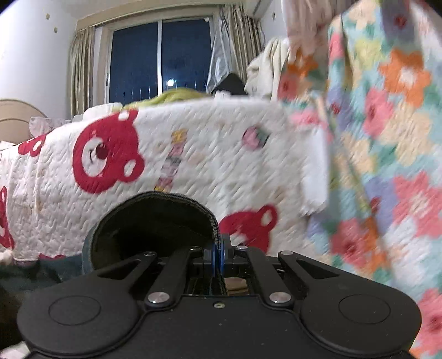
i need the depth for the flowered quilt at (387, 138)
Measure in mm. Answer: 396 millimeters.
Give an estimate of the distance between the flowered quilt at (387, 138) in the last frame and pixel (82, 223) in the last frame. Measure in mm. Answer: approx 871 millimeters
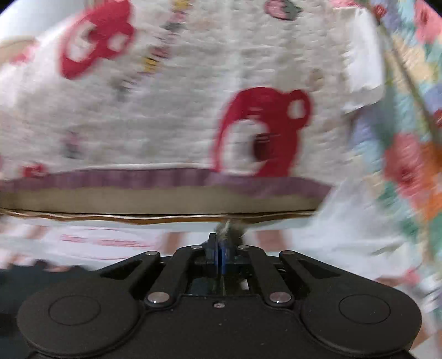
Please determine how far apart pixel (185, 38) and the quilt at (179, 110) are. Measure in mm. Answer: That's roughly 145 millimeters.
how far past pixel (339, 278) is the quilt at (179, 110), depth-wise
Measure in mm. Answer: Around 294 millimeters deeper.
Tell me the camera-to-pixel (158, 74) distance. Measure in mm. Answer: Roughly 325 millimeters.
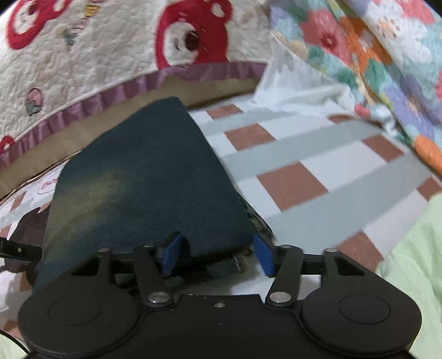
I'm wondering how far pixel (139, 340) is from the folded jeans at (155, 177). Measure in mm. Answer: Roughly 141 millimeters.
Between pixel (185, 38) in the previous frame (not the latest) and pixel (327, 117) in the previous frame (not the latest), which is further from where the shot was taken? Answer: Pixel (327, 117) in the previous frame (not the latest) is the more distant one.
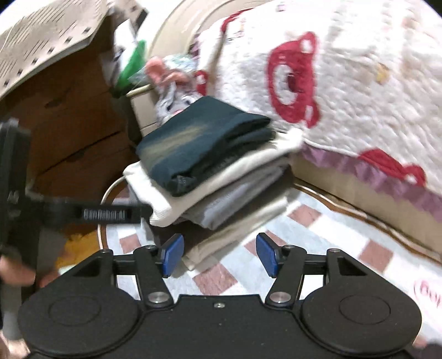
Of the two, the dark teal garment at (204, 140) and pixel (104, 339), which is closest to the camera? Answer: Pixel (104, 339), by the look of it.
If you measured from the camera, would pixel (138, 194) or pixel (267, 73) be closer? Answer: Closer: pixel (138, 194)
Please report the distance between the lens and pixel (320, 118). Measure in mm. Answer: 408 millimeters or so.
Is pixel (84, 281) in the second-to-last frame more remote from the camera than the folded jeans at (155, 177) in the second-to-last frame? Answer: No.
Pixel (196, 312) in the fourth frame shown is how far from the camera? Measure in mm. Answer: I'd say 52 millimeters.
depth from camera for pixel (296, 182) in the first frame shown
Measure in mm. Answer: It's roughly 558 millimeters from the lens.
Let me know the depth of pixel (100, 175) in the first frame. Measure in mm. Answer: Its depth is about 488 millimeters.
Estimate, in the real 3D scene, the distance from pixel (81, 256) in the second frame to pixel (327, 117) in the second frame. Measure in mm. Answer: Best guess: 569 millimeters.
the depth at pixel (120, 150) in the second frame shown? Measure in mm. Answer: Somewhere near 389 millimeters.
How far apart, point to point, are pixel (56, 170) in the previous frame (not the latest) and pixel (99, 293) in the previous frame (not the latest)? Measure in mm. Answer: Around 538 millimeters.
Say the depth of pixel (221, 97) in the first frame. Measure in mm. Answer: I'd say 543 millimeters.
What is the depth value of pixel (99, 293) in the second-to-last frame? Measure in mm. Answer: That's 52 millimeters.
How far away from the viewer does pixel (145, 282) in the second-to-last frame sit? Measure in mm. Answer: I'd estimate 62 millimeters.
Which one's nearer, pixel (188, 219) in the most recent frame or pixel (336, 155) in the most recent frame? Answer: Pixel (188, 219) in the most recent frame is the nearer one.
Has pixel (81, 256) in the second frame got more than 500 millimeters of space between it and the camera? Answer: No.
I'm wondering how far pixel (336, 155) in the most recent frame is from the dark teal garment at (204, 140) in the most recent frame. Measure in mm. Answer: My estimate is 305 millimeters.
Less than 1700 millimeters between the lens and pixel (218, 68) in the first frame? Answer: No.
